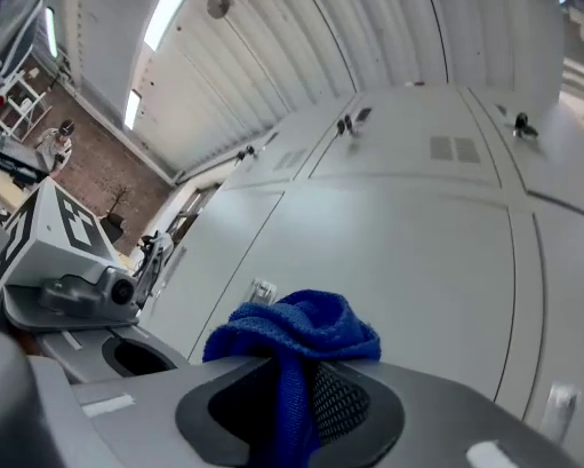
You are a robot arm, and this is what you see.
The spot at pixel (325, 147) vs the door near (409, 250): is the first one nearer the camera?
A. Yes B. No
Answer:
B
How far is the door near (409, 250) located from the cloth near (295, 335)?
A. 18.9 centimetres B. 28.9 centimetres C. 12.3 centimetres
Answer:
C
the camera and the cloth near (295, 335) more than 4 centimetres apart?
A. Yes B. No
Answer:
A
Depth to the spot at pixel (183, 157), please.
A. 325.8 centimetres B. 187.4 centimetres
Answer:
A
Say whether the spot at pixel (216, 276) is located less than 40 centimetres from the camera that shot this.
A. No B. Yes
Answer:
B
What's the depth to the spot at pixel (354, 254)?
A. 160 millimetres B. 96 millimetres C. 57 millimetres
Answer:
A
